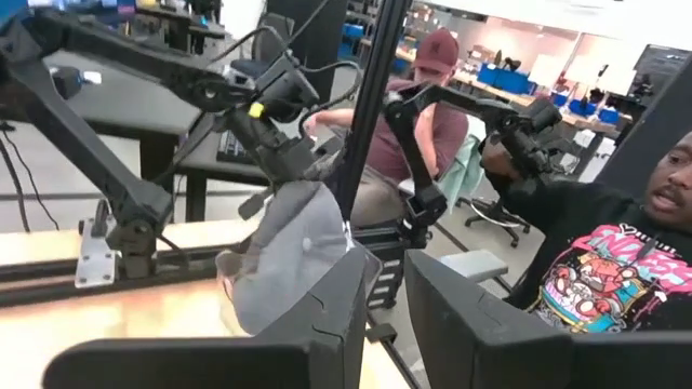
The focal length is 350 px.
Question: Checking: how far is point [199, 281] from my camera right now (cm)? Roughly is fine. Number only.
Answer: 62

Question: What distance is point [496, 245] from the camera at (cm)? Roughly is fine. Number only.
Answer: 279

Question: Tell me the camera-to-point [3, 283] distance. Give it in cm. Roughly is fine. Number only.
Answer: 50

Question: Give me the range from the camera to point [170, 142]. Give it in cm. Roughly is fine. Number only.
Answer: 83

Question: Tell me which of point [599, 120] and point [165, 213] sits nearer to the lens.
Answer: point [165, 213]

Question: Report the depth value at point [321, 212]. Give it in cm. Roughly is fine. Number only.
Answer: 46

